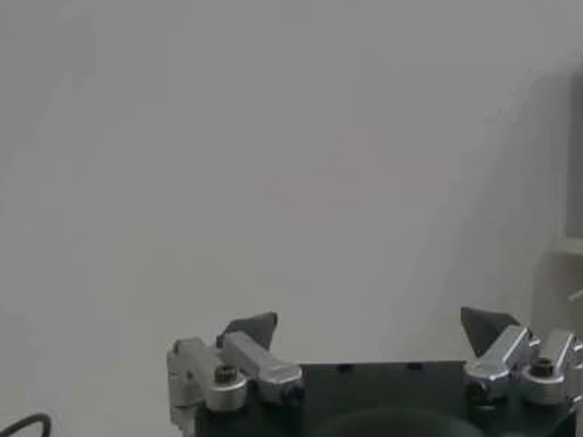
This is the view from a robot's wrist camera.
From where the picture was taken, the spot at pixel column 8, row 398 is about 22 inches away.
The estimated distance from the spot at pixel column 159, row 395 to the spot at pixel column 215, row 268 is 6 inches.
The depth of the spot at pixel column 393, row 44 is 24 inches.
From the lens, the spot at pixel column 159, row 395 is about 23 inches away.
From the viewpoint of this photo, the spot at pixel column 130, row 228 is 22 inches away.
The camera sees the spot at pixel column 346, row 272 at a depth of 24 inches.
